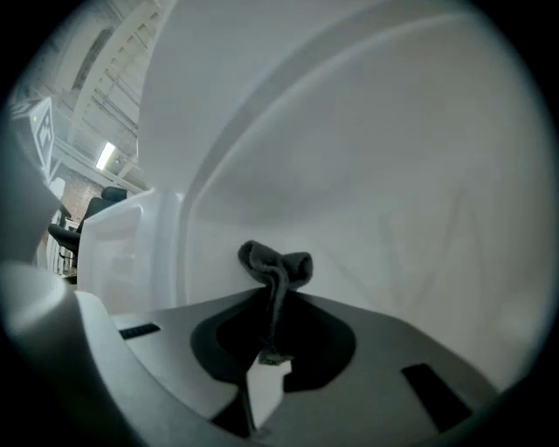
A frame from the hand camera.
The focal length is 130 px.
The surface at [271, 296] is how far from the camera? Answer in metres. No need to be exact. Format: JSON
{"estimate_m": 0.09}
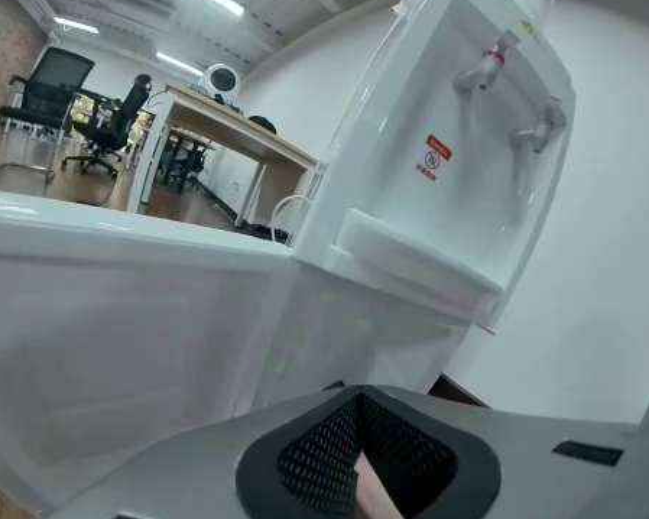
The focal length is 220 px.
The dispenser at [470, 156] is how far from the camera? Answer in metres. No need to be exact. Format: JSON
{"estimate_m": 0.21}
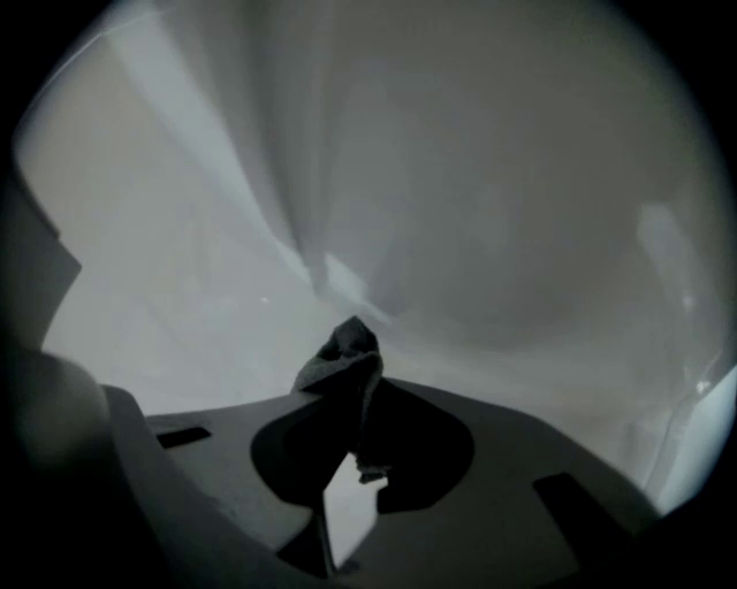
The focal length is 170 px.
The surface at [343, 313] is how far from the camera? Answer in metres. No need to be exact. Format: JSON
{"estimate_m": 0.14}
